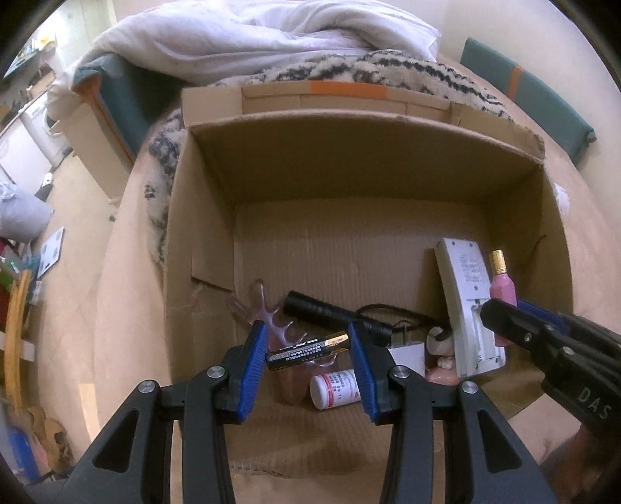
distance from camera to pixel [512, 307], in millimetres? 96 mm
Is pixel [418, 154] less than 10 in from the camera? Yep
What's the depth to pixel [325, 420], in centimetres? 14 cm
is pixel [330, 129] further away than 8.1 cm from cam Yep
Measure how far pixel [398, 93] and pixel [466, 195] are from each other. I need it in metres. 0.17 m
